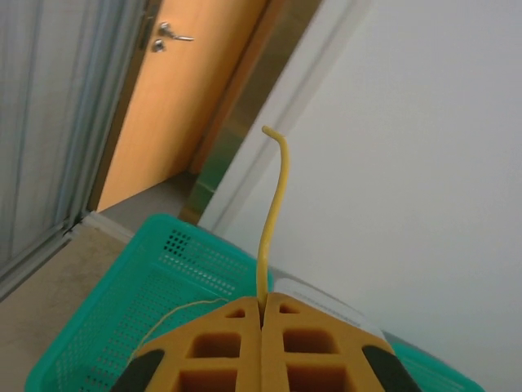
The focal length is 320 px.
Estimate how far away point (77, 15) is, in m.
0.388
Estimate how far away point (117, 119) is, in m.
1.310
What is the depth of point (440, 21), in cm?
45.8
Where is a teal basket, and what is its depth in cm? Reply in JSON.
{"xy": [174, 265], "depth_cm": 64.1}
